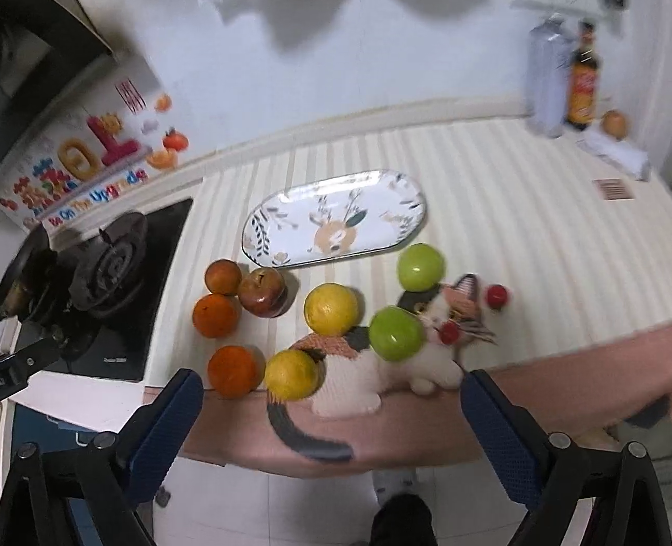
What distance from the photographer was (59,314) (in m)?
0.58

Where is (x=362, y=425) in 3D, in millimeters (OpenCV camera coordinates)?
(29, 166, 321)

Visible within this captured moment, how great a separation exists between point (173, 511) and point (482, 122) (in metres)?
1.70

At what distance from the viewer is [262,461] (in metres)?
0.33

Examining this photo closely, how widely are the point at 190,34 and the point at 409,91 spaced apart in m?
0.41

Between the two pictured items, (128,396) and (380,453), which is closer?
(380,453)

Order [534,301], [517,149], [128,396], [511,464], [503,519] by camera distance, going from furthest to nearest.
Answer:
1. [503,519]
2. [517,149]
3. [128,396]
4. [534,301]
5. [511,464]

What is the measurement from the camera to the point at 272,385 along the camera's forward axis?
12.99 inches

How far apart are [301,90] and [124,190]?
1.728ft

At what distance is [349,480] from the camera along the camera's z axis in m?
0.92

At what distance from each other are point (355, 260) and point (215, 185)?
388mm

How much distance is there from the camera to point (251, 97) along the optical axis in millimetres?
526

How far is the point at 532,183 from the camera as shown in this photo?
436 mm

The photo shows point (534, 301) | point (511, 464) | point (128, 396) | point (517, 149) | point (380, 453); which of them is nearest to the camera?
point (511, 464)

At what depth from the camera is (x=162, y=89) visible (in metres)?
0.48

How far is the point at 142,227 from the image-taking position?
0.56m

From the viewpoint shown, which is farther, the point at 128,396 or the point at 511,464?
the point at 128,396

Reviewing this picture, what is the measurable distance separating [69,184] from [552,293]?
108.0cm

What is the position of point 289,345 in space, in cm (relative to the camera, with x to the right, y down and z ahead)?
(-5.9, 9.2, 39.6)

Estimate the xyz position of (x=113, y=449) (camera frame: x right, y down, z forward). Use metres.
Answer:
(-0.059, 0.047, 0.060)

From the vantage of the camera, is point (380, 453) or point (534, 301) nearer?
point (380, 453)

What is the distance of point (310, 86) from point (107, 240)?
55.9cm

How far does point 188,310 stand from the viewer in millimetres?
471
